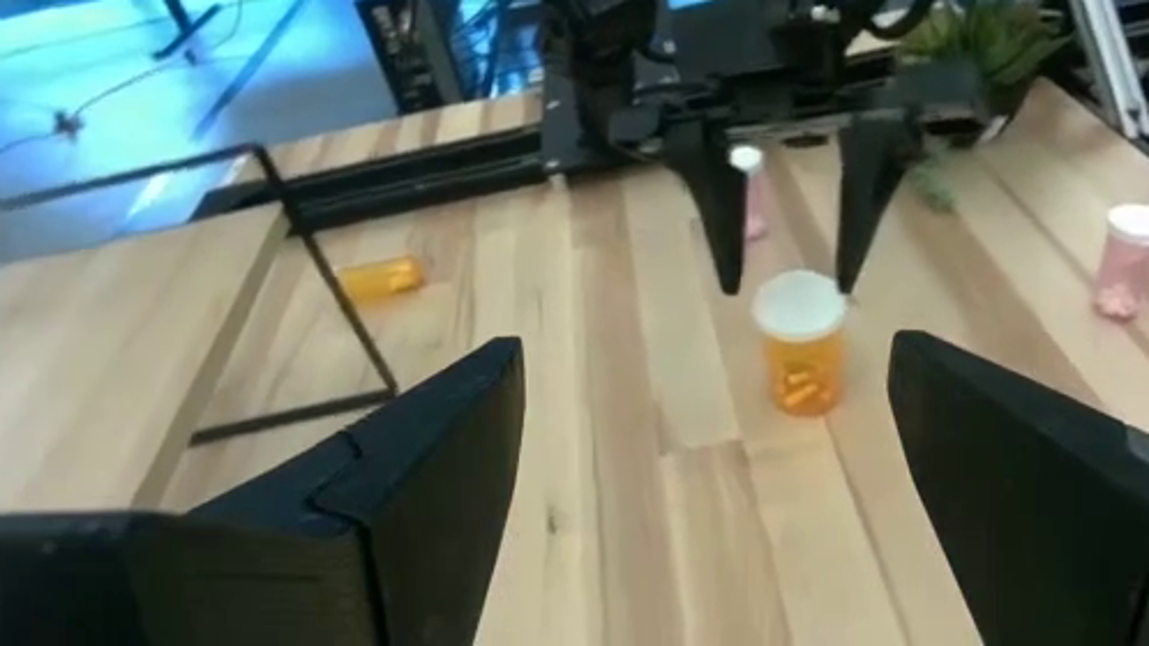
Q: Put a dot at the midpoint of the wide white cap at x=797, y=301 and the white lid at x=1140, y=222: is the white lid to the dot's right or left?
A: Right.
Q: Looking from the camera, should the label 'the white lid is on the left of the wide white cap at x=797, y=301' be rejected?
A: Yes.
